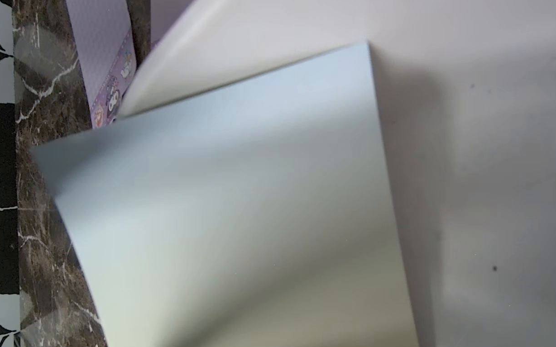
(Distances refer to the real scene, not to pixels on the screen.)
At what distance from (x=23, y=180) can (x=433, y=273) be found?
0.560 m

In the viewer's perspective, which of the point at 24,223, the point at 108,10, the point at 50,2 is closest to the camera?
the point at 108,10

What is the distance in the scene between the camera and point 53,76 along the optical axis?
36.1cm

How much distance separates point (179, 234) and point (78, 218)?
0.088ft

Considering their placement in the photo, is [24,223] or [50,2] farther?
[24,223]

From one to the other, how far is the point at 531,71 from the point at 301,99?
0.174ft

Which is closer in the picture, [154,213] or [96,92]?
[154,213]

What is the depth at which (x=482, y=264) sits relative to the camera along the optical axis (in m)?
0.082

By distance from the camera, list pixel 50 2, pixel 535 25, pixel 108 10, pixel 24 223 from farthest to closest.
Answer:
pixel 24 223 > pixel 50 2 > pixel 108 10 > pixel 535 25

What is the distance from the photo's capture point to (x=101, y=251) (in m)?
0.082

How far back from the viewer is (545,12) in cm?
7.0

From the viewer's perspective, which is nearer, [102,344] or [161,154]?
[161,154]

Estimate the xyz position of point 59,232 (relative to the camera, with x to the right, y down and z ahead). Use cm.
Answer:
(-25.1, 6.5, 35.6)

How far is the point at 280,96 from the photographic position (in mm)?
78

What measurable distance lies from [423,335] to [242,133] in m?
0.075

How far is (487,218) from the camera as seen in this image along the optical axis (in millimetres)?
81

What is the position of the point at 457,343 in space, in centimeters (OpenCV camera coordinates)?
(5.5, 4.8, 8.4)

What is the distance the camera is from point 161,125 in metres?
0.082

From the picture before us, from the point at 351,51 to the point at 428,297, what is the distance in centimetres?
7.2

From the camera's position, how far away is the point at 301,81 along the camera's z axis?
0.254ft

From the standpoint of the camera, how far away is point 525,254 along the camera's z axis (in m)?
0.076

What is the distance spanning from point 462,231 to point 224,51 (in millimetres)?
81

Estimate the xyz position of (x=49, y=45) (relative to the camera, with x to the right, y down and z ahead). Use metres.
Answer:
(-0.250, -0.129, 0.369)
